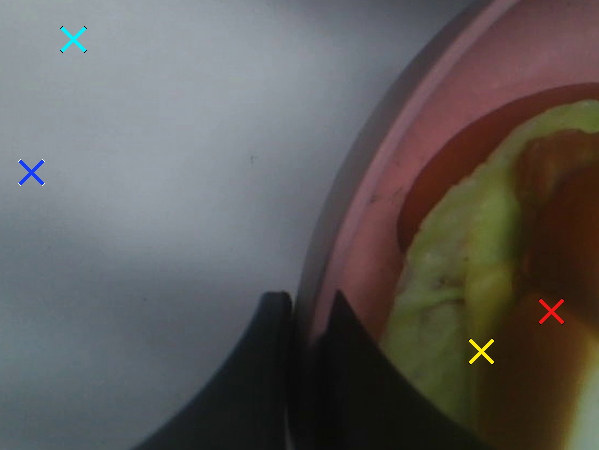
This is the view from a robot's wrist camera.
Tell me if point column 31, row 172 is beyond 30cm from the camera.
Nope.

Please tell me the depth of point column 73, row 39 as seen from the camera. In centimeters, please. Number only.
19.8

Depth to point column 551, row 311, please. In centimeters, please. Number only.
10.5

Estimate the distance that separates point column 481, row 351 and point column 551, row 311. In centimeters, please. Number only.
1.6

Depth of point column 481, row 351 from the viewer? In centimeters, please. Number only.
11.1

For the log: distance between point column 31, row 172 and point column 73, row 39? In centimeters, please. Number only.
5.2

